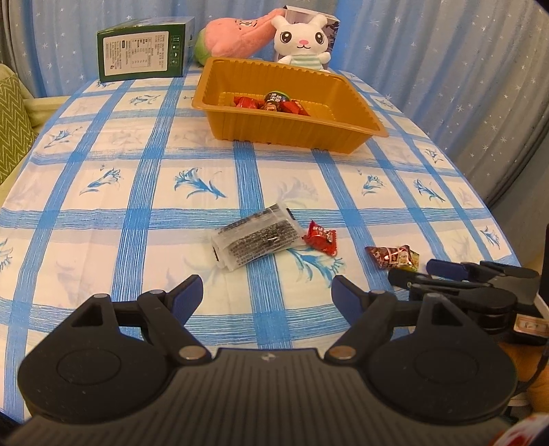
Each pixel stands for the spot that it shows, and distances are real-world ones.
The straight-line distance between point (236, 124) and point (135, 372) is 311 millimetres.
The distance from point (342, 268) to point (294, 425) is 217 millimetres.
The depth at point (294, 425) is 37 millimetres.
